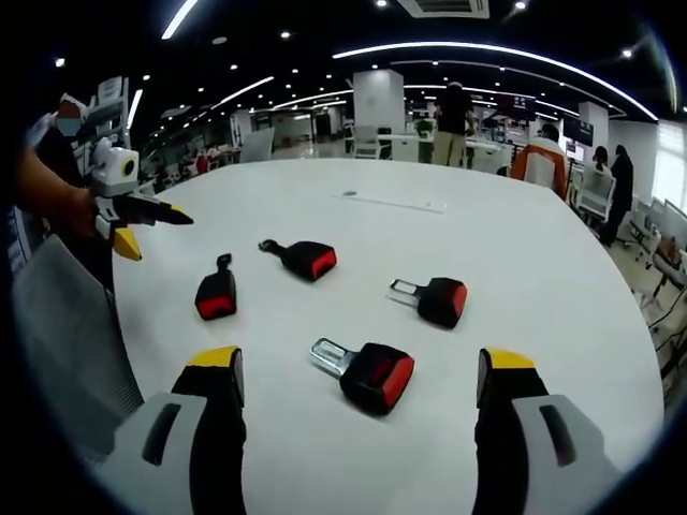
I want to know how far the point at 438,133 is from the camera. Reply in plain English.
About 247.4 cm from the camera.
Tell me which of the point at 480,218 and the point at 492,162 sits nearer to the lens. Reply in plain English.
the point at 480,218
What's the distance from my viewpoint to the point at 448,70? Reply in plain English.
The depth is 432.9 cm.
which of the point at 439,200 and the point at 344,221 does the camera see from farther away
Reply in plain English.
The point at 439,200 is the more distant one.
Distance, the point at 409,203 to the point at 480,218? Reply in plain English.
They're about 17.6 cm apart.
